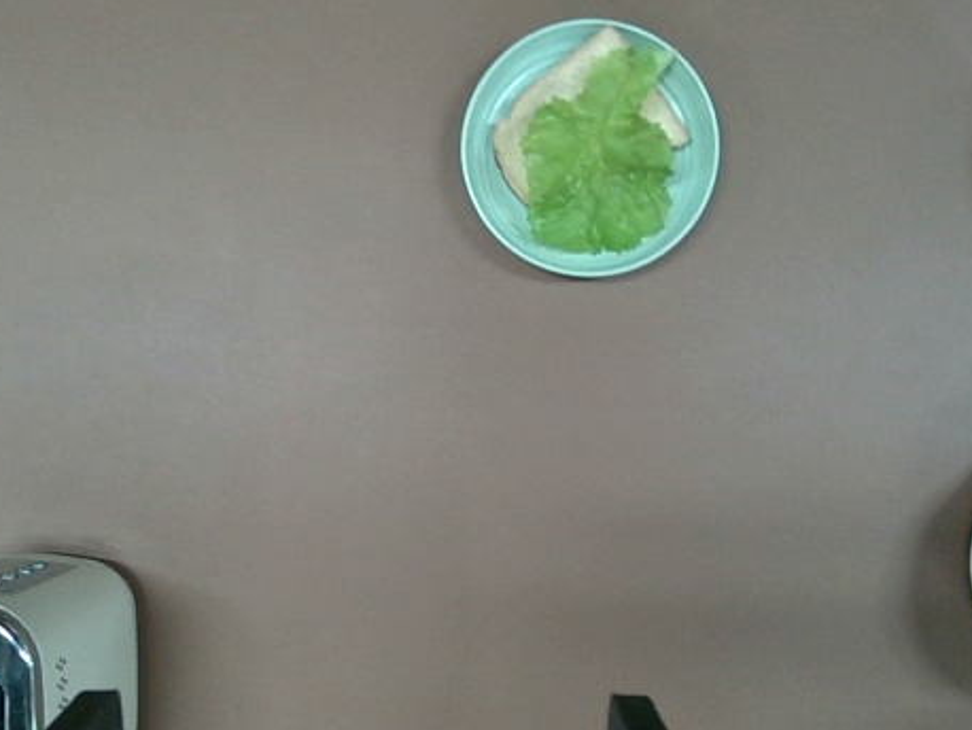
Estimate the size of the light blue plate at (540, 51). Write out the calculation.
Actual span ≈ 19.7 cm
Edge pixels: (461, 148), (718, 148)
Span in pixels = 718 − 461 = 257 px
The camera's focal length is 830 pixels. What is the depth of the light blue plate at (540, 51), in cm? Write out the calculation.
Depth = focal length × actual span / span in pixels = 830 × 19.7 / 257 = 63.6 cm
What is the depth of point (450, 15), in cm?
65.2
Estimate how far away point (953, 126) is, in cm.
64.1
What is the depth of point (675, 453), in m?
0.657
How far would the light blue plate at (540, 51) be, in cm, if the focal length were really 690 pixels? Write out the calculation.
Depth = focal length × actual span / span in pixels = 690 × 19.7 / 257 = 52.9 cm
